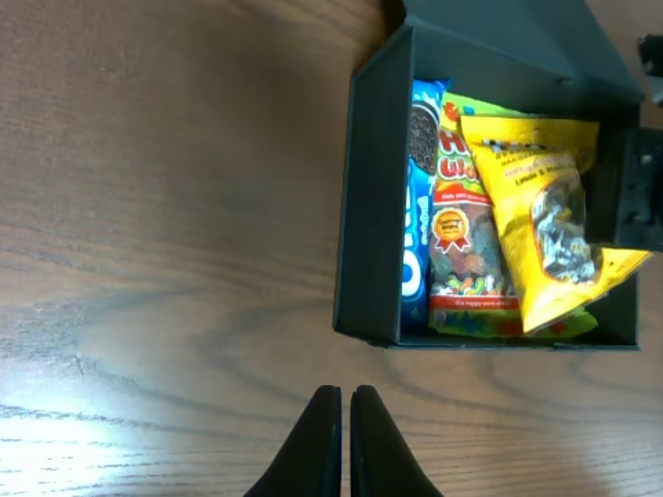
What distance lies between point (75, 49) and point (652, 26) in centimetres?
53.1

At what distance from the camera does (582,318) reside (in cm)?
33.1

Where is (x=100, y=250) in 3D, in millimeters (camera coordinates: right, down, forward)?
(-132, 1, 260)

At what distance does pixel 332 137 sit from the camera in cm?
31.5

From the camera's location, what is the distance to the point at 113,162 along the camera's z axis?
0.27 m

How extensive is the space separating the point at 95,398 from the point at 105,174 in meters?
0.13

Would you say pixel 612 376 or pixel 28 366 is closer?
pixel 28 366

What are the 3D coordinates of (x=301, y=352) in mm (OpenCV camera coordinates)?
(-19, 69, 299)

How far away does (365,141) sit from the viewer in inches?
11.59

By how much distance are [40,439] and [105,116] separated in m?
0.18

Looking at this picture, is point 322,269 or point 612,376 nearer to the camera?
point 322,269

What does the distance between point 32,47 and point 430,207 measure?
251 millimetres

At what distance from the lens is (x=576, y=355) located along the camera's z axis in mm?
387

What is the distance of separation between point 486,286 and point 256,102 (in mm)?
200

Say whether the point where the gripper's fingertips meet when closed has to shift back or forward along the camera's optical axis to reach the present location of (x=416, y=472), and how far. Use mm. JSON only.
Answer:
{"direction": "back", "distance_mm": 36}

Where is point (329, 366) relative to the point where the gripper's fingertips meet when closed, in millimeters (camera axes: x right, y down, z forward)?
(-3, 46, 210)

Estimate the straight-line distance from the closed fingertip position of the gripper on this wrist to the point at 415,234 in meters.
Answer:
0.20

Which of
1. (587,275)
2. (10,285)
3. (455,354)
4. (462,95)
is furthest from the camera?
(455,354)

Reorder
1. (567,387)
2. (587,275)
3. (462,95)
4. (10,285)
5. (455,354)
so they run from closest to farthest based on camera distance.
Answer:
(10,285) < (587,275) < (462,95) < (455,354) < (567,387)

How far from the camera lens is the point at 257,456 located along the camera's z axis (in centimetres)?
28.5

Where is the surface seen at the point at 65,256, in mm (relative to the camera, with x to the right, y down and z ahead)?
(-148, 4, 253)

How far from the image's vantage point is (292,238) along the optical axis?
0.30 meters

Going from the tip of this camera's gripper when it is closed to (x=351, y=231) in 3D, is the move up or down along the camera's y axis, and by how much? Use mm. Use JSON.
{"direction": "up", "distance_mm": 45}

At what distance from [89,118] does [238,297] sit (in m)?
0.14

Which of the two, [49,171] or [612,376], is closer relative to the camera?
[49,171]

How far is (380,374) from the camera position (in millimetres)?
318

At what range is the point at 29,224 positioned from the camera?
0.25 metres
